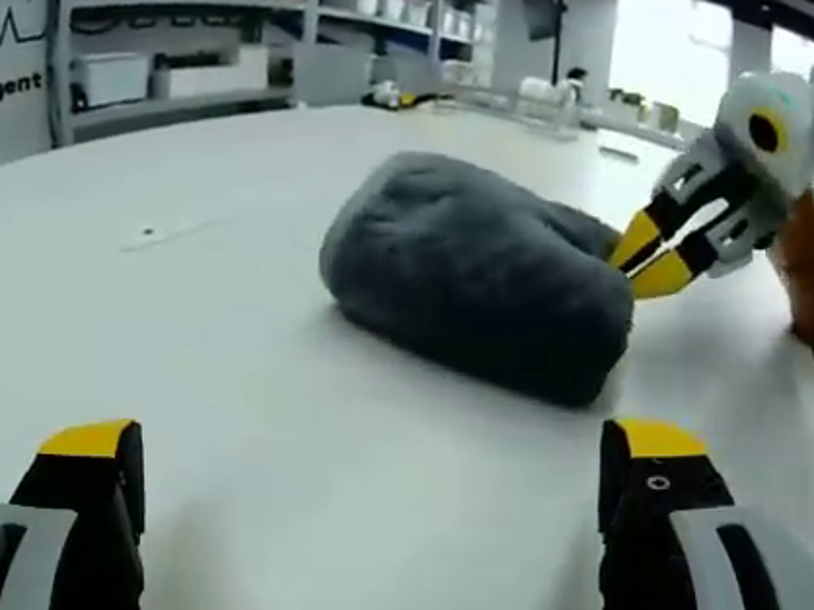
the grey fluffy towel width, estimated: 4.1in.
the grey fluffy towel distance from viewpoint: 7.8in.
